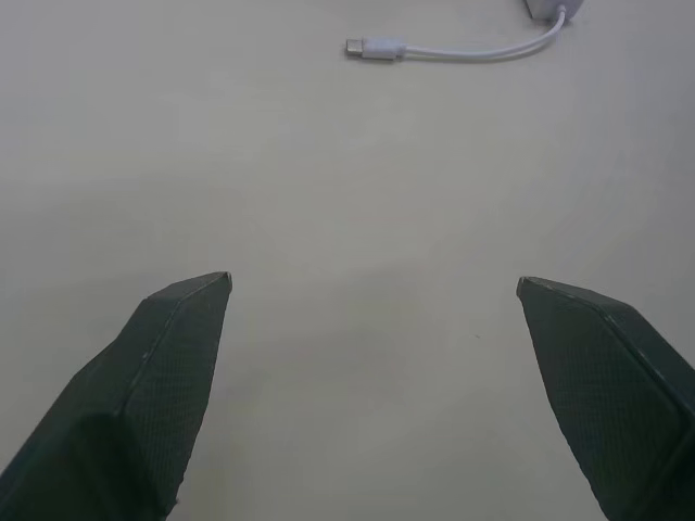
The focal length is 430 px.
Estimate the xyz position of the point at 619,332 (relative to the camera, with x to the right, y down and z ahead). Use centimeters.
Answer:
(4.3, 1.1, 6.8)

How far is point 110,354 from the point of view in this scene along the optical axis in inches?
2.45

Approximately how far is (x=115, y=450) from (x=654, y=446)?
7.4cm

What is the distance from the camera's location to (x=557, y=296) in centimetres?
8.5

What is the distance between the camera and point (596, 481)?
7.0cm

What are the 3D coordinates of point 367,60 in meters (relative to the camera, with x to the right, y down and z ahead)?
(0.010, -0.105, 0.221)

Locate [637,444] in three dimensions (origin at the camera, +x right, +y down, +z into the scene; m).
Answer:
(0.043, 0.027, 0.062)

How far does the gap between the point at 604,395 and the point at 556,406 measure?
0.01 m

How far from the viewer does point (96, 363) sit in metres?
0.06

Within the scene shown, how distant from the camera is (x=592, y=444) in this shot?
71mm

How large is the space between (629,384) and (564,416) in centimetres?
1.9

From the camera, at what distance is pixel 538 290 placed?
93 millimetres

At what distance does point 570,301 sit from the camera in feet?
0.26

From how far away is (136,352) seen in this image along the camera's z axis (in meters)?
0.06

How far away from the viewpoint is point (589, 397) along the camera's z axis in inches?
2.85
